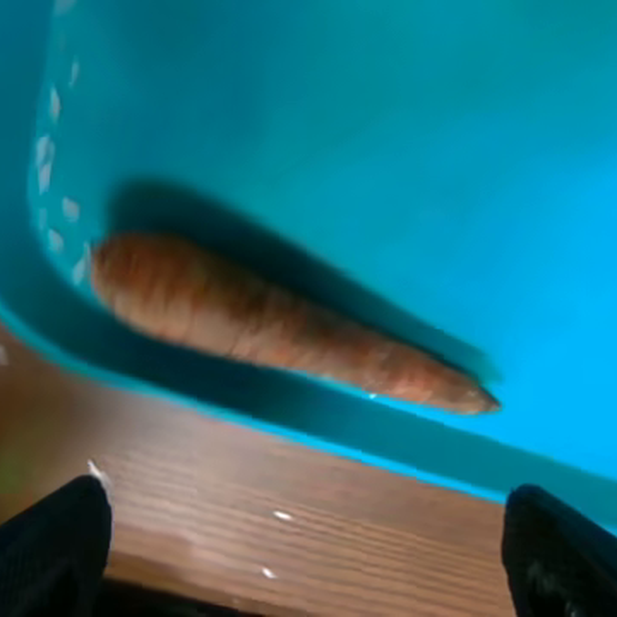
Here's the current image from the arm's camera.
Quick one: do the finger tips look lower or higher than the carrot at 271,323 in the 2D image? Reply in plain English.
The finger tips are lower in the 2D image.
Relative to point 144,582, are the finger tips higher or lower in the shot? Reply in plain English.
The finger tips are higher in the shot.
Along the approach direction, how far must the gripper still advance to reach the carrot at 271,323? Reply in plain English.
The approach-axis offset between the TCP and the carrot at 271,323 is 0.057 metres.
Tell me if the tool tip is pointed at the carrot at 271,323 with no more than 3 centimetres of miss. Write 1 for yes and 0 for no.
1
